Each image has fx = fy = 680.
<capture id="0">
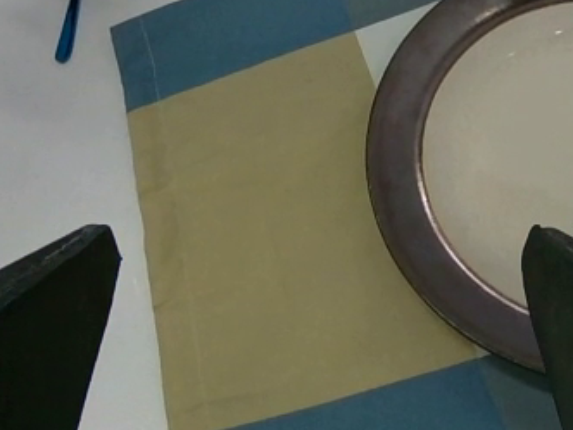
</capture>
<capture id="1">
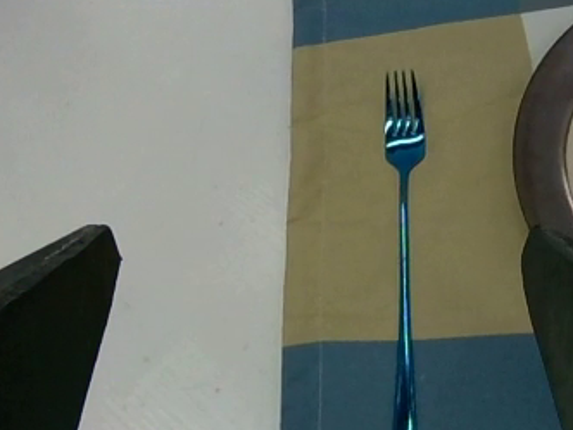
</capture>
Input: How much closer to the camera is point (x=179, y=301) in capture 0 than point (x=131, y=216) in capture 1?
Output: 6.5 cm
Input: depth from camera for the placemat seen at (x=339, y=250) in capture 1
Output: 38.6 cm
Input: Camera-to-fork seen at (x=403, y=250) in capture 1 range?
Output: 37.5 cm
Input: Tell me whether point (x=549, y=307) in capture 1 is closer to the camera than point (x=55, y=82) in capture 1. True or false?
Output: true
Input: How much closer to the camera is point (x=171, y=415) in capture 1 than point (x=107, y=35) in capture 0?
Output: 6.3 cm
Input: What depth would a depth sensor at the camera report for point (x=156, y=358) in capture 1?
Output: 39.7 cm
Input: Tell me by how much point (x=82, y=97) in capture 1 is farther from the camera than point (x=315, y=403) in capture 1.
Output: 12.8 cm
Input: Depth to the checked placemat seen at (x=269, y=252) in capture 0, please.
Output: 36.6 cm
